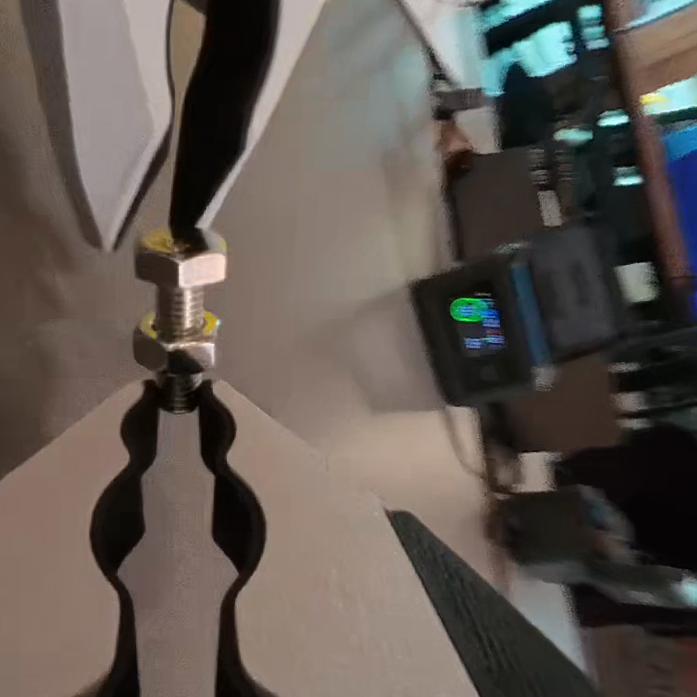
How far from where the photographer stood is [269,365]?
24.0cm

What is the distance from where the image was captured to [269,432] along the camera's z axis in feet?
0.37

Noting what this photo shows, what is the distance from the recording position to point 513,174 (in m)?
0.61

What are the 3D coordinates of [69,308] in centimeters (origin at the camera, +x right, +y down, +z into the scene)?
(-7.1, -1.0, 15.9)

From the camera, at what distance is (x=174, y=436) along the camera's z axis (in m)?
0.18

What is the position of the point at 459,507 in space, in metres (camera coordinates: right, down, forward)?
(0.056, 0.091, 0.385)

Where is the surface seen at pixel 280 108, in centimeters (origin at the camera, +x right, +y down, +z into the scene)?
(-3.4, -10.0, 30.2)

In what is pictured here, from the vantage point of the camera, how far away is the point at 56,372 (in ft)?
0.49

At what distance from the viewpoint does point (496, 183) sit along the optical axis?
0.61m

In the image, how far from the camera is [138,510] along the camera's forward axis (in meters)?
0.10

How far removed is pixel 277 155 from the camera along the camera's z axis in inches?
11.27

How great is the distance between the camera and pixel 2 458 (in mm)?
128
